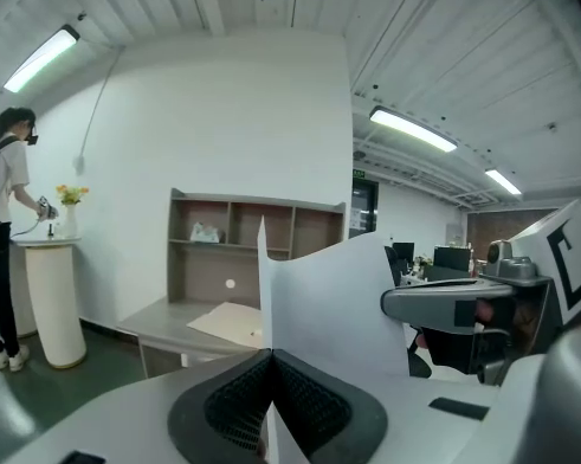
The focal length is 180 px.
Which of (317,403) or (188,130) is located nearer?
(317,403)

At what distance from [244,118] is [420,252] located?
4531 millimetres

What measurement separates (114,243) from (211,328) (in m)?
0.955

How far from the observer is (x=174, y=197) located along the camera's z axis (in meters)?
0.818

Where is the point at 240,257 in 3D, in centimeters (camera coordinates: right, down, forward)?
(-27.5, 13.8, 95.5)

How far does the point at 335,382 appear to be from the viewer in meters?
0.060

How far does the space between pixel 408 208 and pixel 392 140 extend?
194.6cm

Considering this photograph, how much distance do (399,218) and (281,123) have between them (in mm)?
3766

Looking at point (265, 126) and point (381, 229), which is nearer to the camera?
point (265, 126)

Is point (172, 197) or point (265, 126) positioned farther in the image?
point (265, 126)

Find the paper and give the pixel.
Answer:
(330, 301)

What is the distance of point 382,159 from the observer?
10.734ft

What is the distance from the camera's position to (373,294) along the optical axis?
0.160 meters

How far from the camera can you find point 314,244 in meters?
1.004

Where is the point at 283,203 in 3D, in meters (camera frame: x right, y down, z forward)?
(-0.033, -0.142, 0.873)

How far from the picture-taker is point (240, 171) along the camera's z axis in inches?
38.97

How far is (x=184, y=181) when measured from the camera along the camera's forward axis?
95.0cm

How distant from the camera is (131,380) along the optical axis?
1.752 feet
